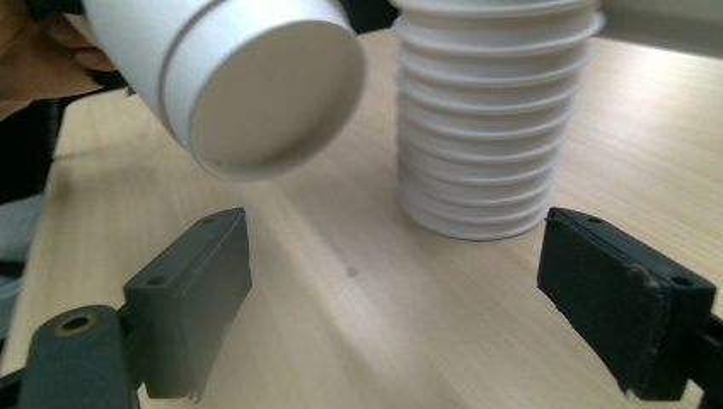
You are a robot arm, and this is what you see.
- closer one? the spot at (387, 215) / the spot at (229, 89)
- The spot at (229, 89), I think.
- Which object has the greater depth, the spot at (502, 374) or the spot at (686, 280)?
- The spot at (502, 374) lies farther out.
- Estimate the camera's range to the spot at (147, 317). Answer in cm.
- Maybe 6.3 cm.
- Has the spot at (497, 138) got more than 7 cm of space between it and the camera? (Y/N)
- Y.
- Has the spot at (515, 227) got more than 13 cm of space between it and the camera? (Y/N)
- Y.
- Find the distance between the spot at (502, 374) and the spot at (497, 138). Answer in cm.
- Approximately 9.5 cm.
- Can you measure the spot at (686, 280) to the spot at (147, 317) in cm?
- Roughly 9.3 cm in a straight line.
